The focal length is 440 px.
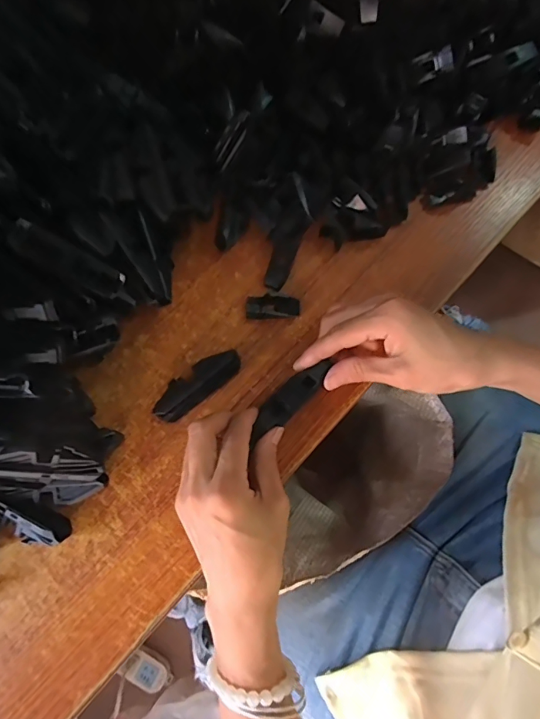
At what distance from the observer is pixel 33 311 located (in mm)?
270

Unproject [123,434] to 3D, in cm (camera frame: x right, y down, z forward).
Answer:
(-10.9, 5.6, 32.6)

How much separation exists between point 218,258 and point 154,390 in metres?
0.119

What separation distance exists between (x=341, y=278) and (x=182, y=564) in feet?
0.805

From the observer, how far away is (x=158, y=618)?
296 millimetres

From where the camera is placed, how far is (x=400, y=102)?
0.355m

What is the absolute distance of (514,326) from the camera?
0.989 meters

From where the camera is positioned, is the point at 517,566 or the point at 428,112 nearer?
the point at 517,566

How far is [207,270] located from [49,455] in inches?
7.08

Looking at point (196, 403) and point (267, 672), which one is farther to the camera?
point (196, 403)

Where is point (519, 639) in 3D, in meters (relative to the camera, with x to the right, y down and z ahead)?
(0.153, 0.172, 0.268)

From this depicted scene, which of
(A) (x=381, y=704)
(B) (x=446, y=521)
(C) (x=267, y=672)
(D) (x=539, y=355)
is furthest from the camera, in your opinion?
(B) (x=446, y=521)

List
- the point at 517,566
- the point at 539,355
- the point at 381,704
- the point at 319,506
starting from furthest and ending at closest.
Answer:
the point at 319,506, the point at 381,704, the point at 517,566, the point at 539,355

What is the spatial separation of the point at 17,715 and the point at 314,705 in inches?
9.17

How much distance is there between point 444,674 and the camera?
30.7 cm

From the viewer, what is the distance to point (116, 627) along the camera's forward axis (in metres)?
0.295

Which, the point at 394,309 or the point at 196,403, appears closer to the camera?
the point at 394,309

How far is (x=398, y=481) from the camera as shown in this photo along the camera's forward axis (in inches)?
17.56

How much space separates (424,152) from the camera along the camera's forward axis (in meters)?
0.362

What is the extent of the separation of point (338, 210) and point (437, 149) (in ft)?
0.326

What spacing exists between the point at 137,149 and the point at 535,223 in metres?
0.769

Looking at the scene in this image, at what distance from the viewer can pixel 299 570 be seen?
1.331ft

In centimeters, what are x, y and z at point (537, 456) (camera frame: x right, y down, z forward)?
(24.8, 9.0, 40.4)
